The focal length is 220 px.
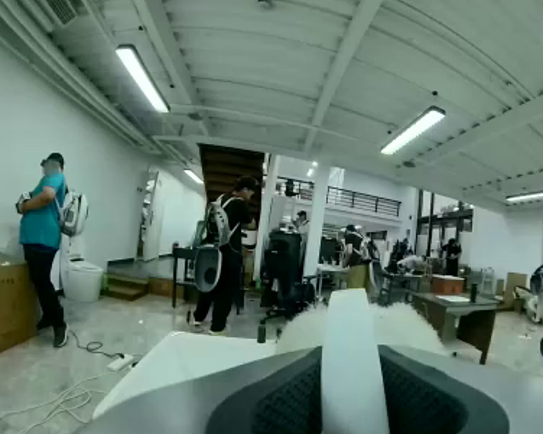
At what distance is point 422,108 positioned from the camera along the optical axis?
200.4 cm

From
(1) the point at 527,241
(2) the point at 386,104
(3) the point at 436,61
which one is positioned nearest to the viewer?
(3) the point at 436,61

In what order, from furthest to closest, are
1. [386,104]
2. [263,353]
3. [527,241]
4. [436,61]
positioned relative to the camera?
[527,241], [386,104], [436,61], [263,353]

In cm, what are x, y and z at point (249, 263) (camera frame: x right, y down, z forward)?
(-38.7, 75.8, 369.4)

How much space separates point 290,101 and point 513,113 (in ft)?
8.54

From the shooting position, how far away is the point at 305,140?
3549 millimetres

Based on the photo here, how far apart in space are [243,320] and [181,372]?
6.016 ft

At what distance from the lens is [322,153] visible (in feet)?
12.01

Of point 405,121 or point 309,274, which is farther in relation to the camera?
point 309,274

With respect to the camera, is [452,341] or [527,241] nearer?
[452,341]

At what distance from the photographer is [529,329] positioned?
5.475ft

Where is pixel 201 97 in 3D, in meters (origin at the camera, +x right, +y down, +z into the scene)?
(-0.997, -1.584, 2.899)

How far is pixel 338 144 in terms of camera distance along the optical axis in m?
3.44

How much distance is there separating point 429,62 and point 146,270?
16.418 feet

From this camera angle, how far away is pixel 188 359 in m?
0.99

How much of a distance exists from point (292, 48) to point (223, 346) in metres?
2.37

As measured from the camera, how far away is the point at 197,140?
3.77 meters

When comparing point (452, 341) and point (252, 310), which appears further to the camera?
point (252, 310)

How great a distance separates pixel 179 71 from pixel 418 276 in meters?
4.49

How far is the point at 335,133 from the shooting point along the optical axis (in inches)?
106.76

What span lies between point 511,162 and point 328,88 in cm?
311.4

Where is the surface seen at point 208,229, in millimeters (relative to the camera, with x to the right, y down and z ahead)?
(-644, 126, 2327)

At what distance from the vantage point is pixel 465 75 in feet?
4.36
